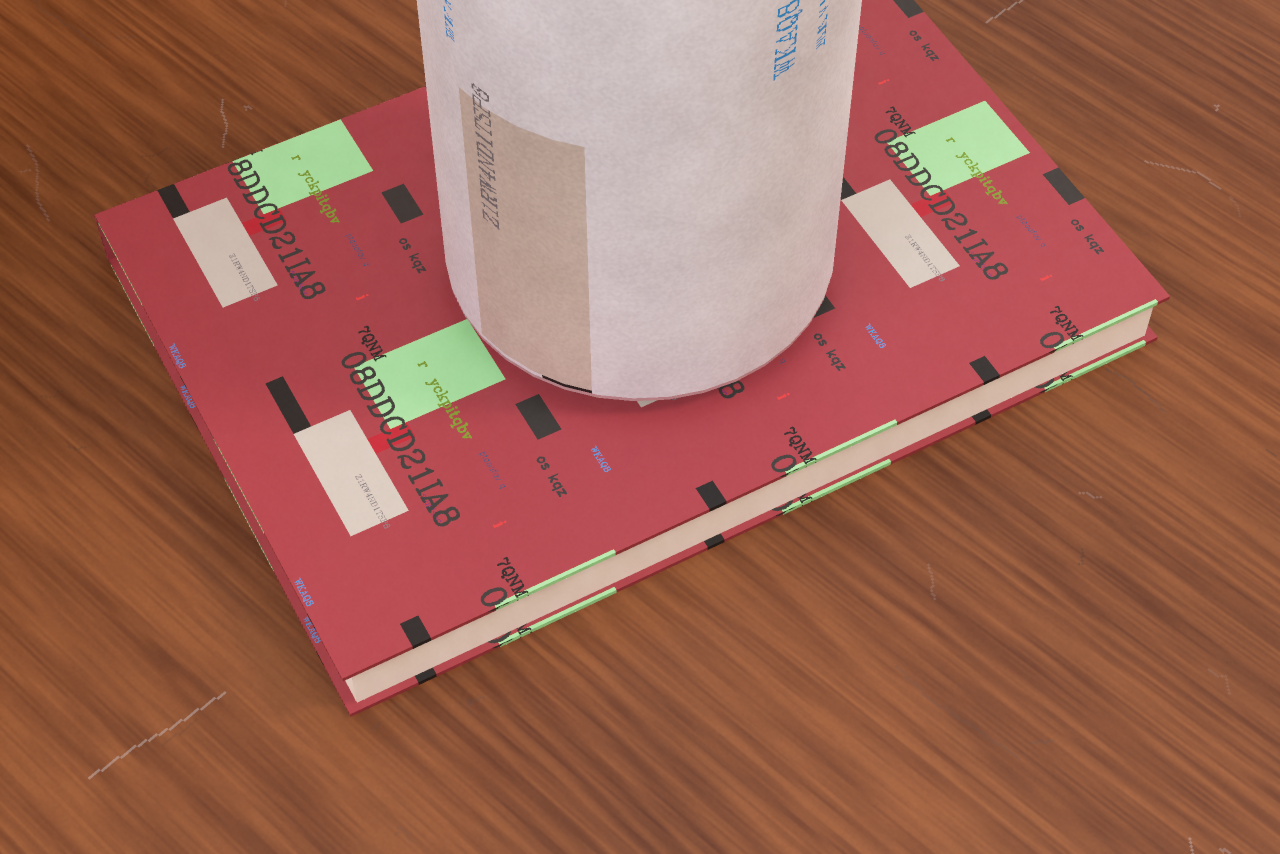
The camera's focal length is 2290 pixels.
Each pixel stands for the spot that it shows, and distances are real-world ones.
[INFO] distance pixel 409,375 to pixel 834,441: 7.9 centimeters
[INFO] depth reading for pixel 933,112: 46.2 centimeters
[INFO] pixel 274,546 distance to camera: 40.2 centimeters
